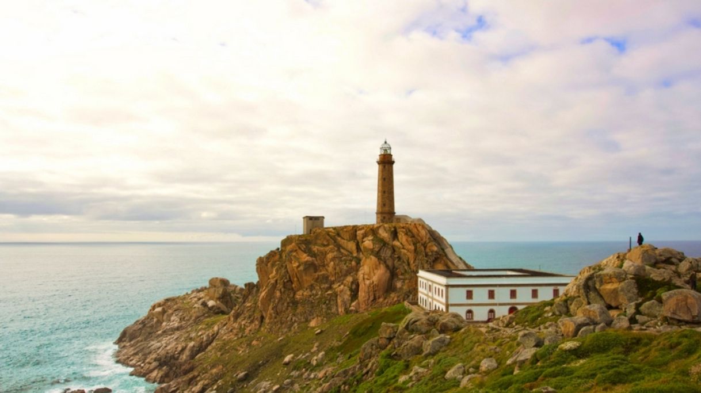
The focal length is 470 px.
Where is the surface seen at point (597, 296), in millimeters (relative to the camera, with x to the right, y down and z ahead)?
(19767, 7962, 37562)

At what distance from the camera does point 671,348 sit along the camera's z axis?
84.4 ft

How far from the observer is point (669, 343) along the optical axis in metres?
25.9

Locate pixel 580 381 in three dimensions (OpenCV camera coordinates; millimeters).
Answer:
(11816, 9494, 24141)

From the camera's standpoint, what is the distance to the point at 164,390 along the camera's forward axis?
7850cm

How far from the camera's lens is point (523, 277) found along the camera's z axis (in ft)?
215

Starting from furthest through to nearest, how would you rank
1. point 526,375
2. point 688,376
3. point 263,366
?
1. point 263,366
2. point 526,375
3. point 688,376

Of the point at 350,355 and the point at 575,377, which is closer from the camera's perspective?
the point at 575,377

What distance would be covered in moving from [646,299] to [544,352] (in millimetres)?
11327

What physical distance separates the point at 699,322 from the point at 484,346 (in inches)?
551

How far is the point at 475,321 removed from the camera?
209 feet

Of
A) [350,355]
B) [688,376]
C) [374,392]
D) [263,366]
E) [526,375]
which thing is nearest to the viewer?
[688,376]

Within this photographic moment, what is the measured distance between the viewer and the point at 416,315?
163 ft

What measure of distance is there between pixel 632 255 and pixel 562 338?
15447 mm

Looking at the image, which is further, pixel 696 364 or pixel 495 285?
pixel 495 285

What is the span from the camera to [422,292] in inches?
2960

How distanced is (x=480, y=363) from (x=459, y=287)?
3115cm

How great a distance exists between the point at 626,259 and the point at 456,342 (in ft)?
55.2

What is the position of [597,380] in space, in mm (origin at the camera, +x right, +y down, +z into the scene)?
(12411, 9240, 23641)

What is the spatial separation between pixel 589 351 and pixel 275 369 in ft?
174

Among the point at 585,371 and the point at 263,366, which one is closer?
the point at 585,371

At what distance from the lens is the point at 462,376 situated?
33156mm

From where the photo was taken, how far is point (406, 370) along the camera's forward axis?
4088 cm
